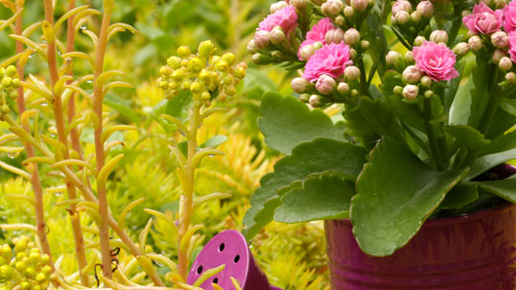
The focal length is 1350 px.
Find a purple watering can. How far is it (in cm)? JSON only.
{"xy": [402, 286], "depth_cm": 57.4}
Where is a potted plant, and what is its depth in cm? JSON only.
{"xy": [427, 133], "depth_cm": 57.7}
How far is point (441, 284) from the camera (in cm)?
57.4
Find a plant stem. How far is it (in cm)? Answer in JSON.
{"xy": [56, 77], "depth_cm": 58.3}
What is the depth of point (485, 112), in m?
0.584
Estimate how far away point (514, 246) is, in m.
0.590
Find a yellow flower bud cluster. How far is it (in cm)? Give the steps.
Position in the image: (201, 73)
Edges: (159, 73), (244, 73)
Apparent size = 244 - 159 = 85 px
Physical size ≈ 3.3 cm
Distance = focal length · physical size / apparent size = 1350 · 3.3 / 85 = 52.4 cm
